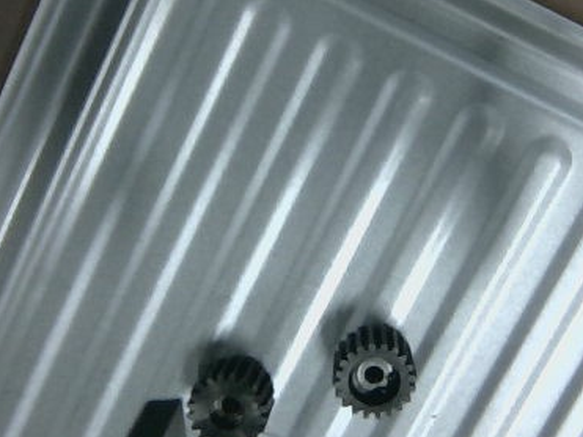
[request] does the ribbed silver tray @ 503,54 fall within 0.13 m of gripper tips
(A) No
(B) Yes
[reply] (B) Yes
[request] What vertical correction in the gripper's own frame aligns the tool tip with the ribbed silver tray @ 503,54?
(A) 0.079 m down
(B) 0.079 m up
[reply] (B) 0.079 m up
